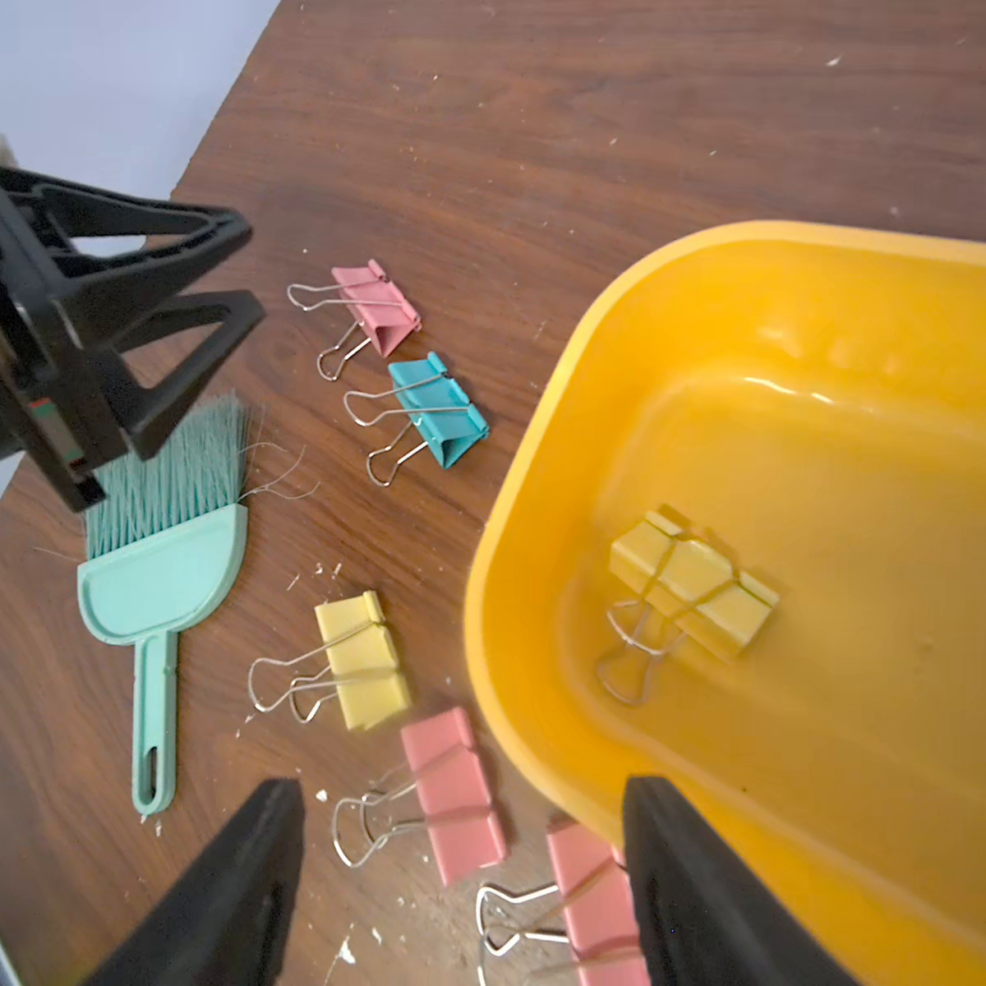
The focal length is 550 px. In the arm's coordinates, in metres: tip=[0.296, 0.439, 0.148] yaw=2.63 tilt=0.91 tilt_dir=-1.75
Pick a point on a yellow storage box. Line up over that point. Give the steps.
Yellow storage box: pixel (564, 479)
Spot straight below the gripper: (524, 785)
Error right in the image: about 0.013 m
Error up in the image: about 0.090 m
Image right, in the arm's axes = (cos(yaw), sin(yaw)) = (cos(2.63), sin(2.63)) = (-0.872, 0.490)
Image up, in the arm's axes = (-sin(yaw), cos(yaw)) = (-0.490, -0.872)
Move = error right * image right + error up * image up = 0.013 * (-0.872, 0.490) + 0.090 * (-0.490, -0.872) = (-0.055, -0.072) m
Goal = tip + move = (0.296, 0.439) + (-0.055, -0.072) = (0.241, 0.367) m
Length of the move = sqrt((-0.055)^2 + (-0.072)^2) = 0.091 m
Lined up before the move (within 0.02 m)? 0.091 >= 0.02, so no
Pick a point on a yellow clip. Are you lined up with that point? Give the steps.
Yellow clip: pixel (359, 661)
Spot straight below the gripper: (524, 785)
Error right in the image: about -0.084 m
Error up in the image: about 0.038 m
Image right, in the arm's axes = (cos(yaw), sin(yaw)) = (cos(2.63), sin(2.63)) = (-0.872, 0.490)
Image up, in the arm's axes = (-sin(yaw), cos(yaw)) = (-0.490, -0.872)
Move = error right * image right + error up * image up = -0.084 * (-0.872, 0.490) + 0.038 * (-0.490, -0.872) = (0.055, -0.074) m
Goal = tip + move = (0.296, 0.439) + (0.055, -0.074) = (0.351, 0.365) m
Length of the move = sqrt(0.055^2 + (-0.074)^2) = 0.092 m
Lined up (within 0.02 m)? 0.092 >= 0.02, so no
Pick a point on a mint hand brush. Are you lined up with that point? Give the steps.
Mint hand brush: pixel (158, 582)
Spot straight below the gripper: (524, 785)
Error right in the image: about -0.223 m
Error up in the image: about 0.082 m
Image right, in the arm's axes = (cos(yaw), sin(yaw)) = (cos(2.63), sin(2.63)) = (-0.872, 0.490)
Image up, in the arm's axes = (-sin(yaw), cos(yaw)) = (-0.490, -0.872)
Move = error right * image right + error up * image up = -0.223 * (-0.872, 0.490) + 0.082 * (-0.490, -0.872) = (0.154, -0.181) m
Goal = tip + move = (0.296, 0.439) + (0.154, -0.181) = (0.450, 0.258) m
Length of the move = sqrt(0.154^2 + (-0.181)^2) = 0.238 m
Lined up (within 0.02 m)? 0.238 >= 0.02, so no
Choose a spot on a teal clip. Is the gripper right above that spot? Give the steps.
Teal clip: pixel (435, 410)
Spot straight below the gripper: (524, 785)
Error right in the image: about -0.049 m
Error up in the image: about 0.144 m
Image right, in the arm's axes = (cos(yaw), sin(yaw)) = (cos(2.63), sin(2.63)) = (-0.872, 0.490)
Image up, in the arm's axes = (-sin(yaw), cos(yaw)) = (-0.490, -0.872)
Move = error right * image right + error up * image up = -0.049 * (-0.872, 0.490) + 0.144 * (-0.490, -0.872) = (-0.028, -0.150) m
Goal = tip + move = (0.296, 0.439) + (-0.028, -0.150) = (0.268, 0.289) m
Length of the move = sqrt((-0.028)^2 + (-0.150)^2) = 0.153 m
Lined up (within 0.02 m)? 0.153 >= 0.02, so no
